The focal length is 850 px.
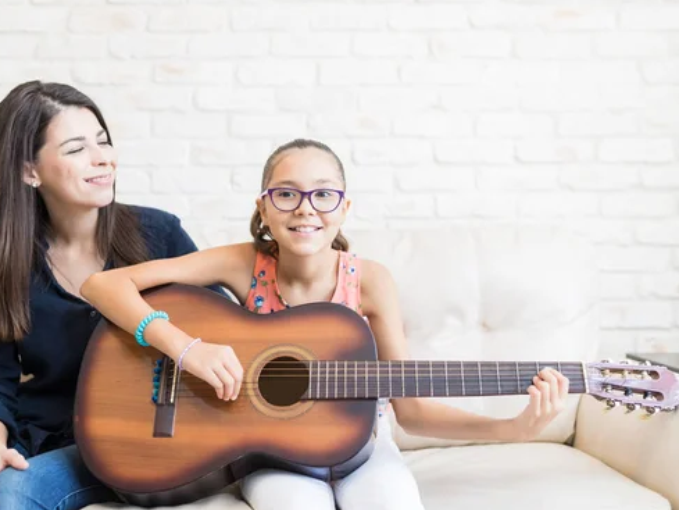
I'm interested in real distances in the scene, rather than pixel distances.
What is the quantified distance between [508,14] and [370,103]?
48 cm

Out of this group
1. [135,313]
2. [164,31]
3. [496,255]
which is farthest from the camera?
[164,31]

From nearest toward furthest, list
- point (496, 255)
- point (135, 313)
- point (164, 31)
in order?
point (135, 313) < point (496, 255) < point (164, 31)

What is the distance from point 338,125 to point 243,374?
109cm

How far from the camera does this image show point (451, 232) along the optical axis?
6.97ft

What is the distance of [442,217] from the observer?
2.49 metres

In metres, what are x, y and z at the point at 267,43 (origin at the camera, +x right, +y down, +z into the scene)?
(-0.21, -0.61, 2.46)

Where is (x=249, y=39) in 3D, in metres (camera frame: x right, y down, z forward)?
(-0.26, -0.62, 2.46)

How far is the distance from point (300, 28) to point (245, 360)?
48.1 inches

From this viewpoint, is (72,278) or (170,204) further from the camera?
(170,204)

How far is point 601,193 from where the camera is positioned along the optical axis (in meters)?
2.49

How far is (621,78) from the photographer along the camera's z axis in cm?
248

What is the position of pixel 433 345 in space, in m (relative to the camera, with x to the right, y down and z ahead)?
(0.23, 0.22, 2.03)

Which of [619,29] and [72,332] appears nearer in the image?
[72,332]

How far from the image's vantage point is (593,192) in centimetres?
249

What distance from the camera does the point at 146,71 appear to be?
2459 mm

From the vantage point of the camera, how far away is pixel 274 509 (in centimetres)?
145

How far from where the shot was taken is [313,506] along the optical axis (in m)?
1.45

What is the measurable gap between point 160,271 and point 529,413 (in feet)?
2.53

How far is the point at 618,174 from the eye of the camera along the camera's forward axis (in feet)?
8.17

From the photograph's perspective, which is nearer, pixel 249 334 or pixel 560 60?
pixel 249 334

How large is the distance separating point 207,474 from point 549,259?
3.35 ft

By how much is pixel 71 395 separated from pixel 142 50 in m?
1.10
